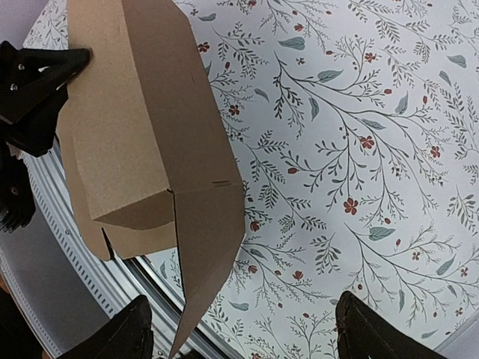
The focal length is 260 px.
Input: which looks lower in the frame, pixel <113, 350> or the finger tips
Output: Pixel <113, 350> is lower in the frame.
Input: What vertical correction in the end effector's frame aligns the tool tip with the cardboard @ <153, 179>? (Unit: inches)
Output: It's 1.2 in up in the gripper's frame.
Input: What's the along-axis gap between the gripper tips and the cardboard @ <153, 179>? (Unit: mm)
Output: Something like 57 mm.
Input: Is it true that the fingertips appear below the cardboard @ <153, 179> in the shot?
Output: Yes.
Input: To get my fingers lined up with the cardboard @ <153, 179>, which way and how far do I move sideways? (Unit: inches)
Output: My estimate is 1.9 in left.
